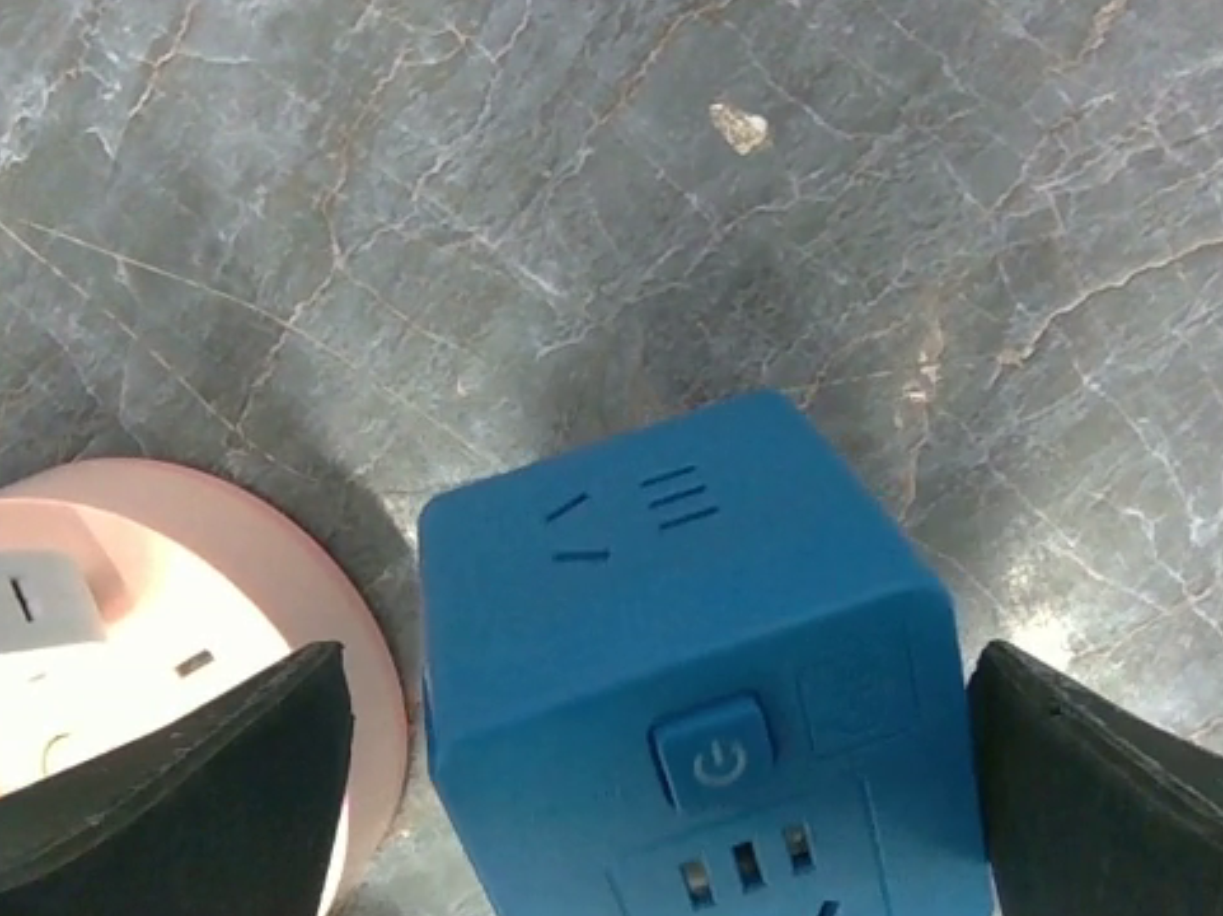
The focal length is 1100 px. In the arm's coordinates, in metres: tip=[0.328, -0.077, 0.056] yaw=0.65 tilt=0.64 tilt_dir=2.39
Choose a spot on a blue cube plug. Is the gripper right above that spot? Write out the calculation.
Blue cube plug: at (700, 741)
Where the gripper would land: (656, 664)
Error right in the picture ≈ 0.009 m
Error up in the picture ≈ 0.003 m
Picture right, in the arm's axes = (cos(yaw), sin(yaw)) = (cos(0.65), sin(0.65)) = (0.796, 0.605)
Picture up, in the arm's axes = (-sin(yaw), cos(yaw)) = (-0.605, 0.796)
Move = error right × picture right + error up × picture up = 0.009 × (0.796, 0.605) + 0.003 × (-0.605, 0.796) = (0.005, 0.008) m
Target = tip + move = (0.328, -0.077) + (0.005, 0.008) = (0.333, -0.069) m
Distance to move = √(0.005² + 0.008²) = 0.009 m
Lined up (within 0.02 m)? 0.009 < 0.02, so yes
